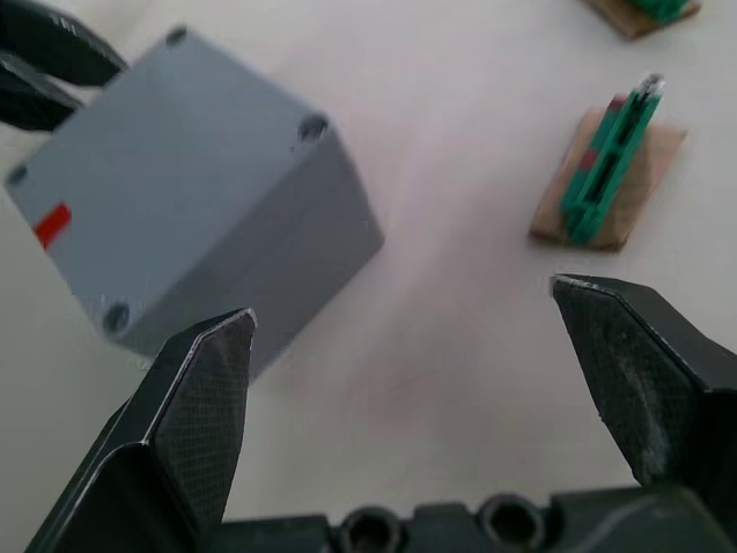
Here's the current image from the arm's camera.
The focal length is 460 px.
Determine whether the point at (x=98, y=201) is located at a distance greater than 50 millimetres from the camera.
Yes.
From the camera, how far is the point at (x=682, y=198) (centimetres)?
13.2 centimetres.
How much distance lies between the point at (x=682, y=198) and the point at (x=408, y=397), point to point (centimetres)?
9.9 centimetres.
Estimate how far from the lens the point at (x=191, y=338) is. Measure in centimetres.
7.7 centimetres.
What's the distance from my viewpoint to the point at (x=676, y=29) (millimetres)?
156 millimetres.
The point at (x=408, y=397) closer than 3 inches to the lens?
No.
